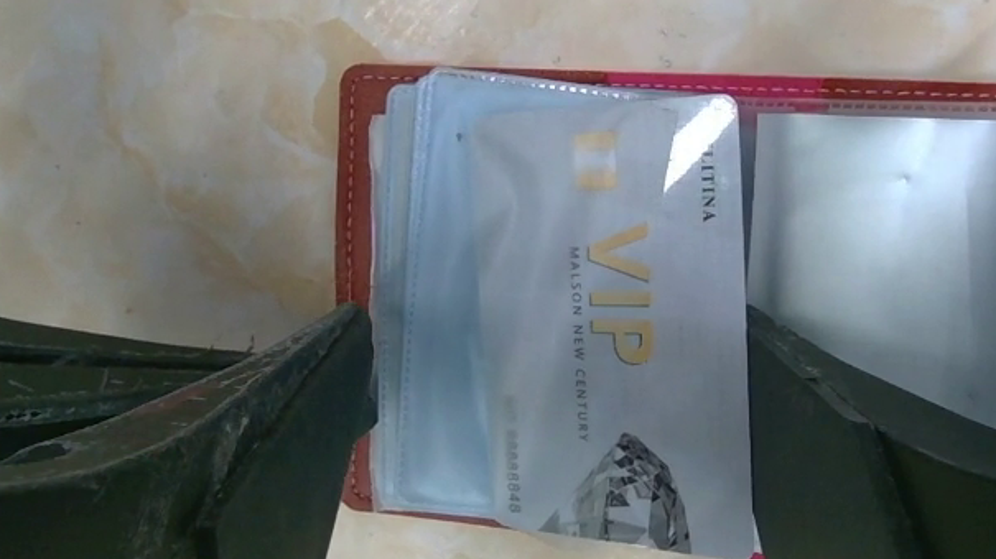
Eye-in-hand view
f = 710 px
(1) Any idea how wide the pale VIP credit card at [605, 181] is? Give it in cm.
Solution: ~5.1 cm
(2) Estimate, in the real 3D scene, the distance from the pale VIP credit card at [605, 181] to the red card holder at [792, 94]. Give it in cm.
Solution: ~4.5 cm
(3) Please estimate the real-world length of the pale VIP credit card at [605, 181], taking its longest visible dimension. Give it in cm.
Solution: ~8.5 cm
